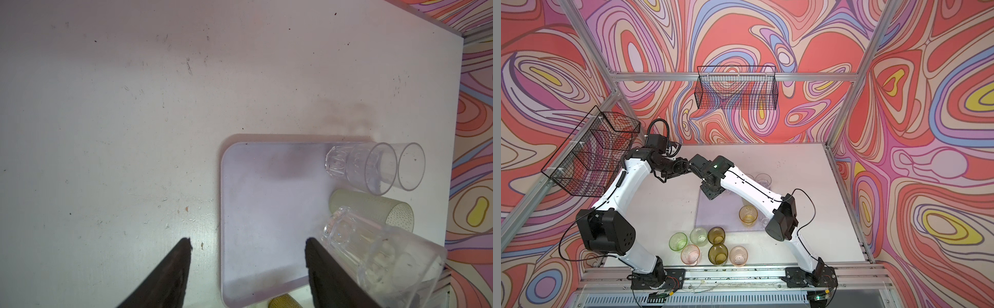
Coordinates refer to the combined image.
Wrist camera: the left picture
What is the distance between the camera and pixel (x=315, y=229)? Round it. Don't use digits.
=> Thirty-six centimetres.
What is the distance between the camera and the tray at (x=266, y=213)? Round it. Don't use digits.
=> Thirty-one centimetres.
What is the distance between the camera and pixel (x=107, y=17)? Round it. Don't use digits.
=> Twenty-one centimetres.
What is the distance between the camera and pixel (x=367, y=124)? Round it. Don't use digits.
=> Thirty-nine centimetres.
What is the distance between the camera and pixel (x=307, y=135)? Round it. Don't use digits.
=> Thirty-four centimetres.
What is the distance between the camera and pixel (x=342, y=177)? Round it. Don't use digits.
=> Thirty-one centimetres.
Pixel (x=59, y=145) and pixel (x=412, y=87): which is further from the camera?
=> Pixel (x=412, y=87).
